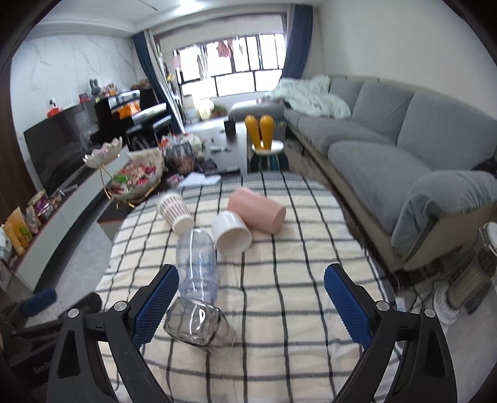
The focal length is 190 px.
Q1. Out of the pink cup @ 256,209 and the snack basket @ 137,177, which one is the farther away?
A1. The snack basket sits farther back.

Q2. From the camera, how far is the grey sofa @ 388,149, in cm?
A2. It's 92.1 cm away.

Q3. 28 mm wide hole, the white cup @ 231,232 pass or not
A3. no

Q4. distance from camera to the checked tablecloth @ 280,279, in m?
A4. Approximately 0.310 m.

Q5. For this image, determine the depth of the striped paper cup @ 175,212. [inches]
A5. That's 15.7 in.

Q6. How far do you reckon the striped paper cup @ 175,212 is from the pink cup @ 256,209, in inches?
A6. Approximately 7.0 in.

